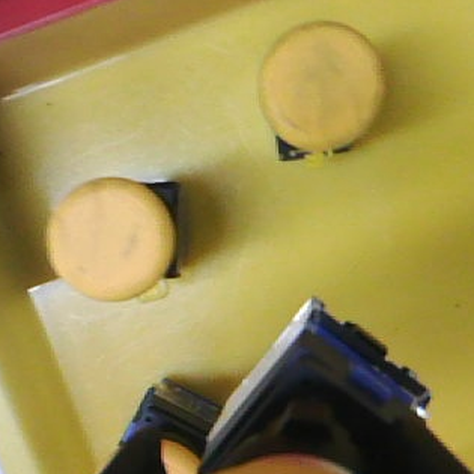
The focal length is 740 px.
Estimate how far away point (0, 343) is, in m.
0.28
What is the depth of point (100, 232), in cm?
22.2
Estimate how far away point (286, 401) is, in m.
0.13
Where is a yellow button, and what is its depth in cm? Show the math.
Location: (113, 229)
Edges: (64, 201), (161, 277)
Size in pixels = sqrt((161 - 64)**2 + (277 - 201)**2) = 123 px
Real size ~ 3.6 cm
Distance from the camera = focal length * real size / size in pixels = 740 * 3.6 / 123 = 21.7 cm
